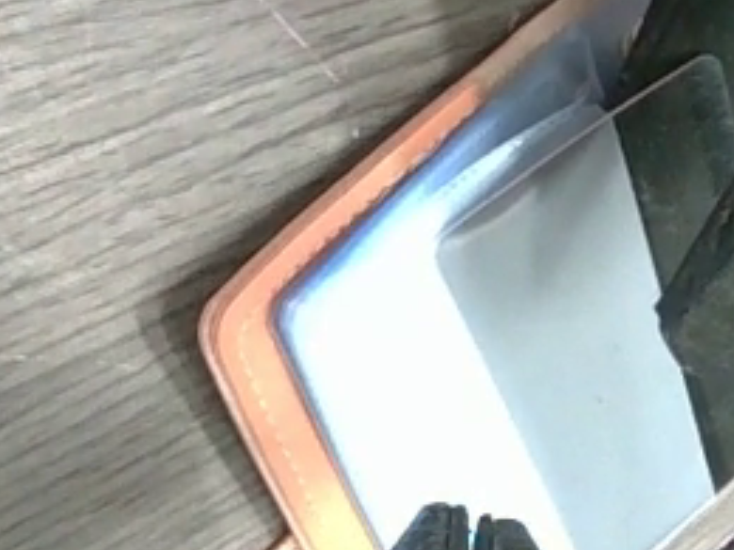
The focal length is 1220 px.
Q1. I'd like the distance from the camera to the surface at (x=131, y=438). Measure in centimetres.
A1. 15.7 centimetres.

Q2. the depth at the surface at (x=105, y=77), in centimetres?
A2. 14.6 centimetres.

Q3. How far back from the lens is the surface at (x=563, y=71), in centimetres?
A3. 19.0 centimetres.

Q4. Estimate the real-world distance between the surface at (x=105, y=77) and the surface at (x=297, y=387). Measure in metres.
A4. 0.047 metres.

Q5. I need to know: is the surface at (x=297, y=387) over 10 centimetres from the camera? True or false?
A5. True.

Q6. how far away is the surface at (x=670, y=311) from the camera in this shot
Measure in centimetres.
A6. 16.8 centimetres.

